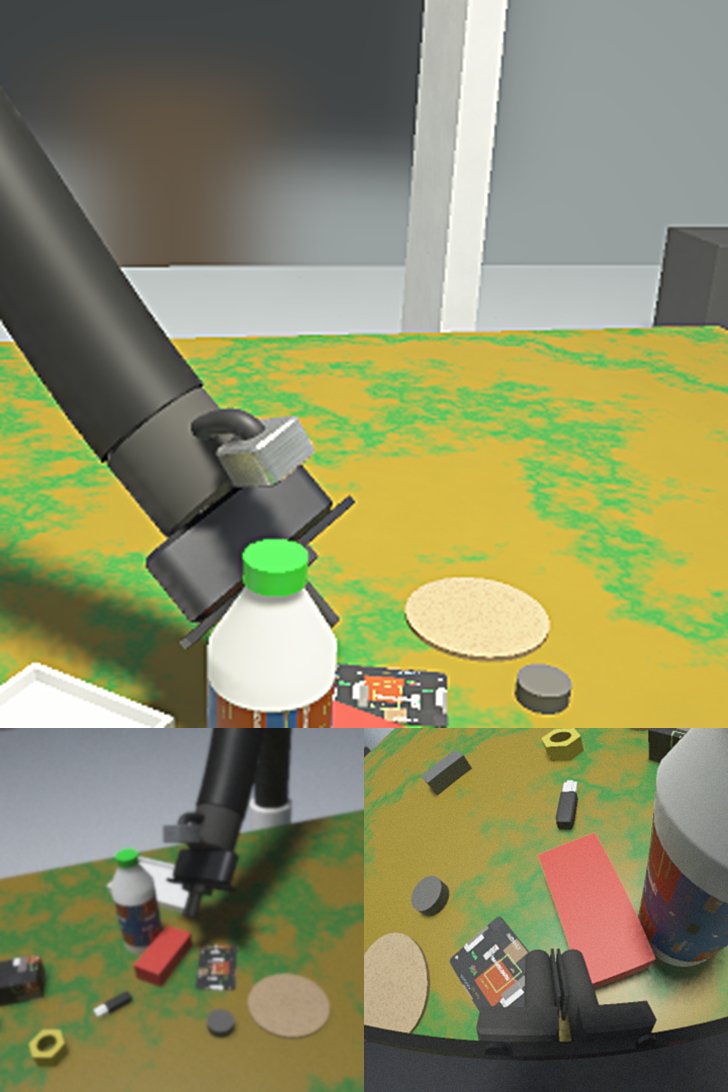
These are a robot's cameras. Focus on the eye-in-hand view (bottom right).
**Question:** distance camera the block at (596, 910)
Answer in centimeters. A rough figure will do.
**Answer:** 14 cm.

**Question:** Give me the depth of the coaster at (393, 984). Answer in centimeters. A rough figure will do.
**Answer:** 19 cm.

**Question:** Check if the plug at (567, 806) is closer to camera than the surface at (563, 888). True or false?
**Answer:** False.

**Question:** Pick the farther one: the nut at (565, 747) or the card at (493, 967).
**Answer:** The nut.

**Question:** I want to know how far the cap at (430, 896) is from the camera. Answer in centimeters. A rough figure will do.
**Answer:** 20 cm.

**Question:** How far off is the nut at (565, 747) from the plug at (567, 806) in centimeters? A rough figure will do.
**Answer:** 8 cm.

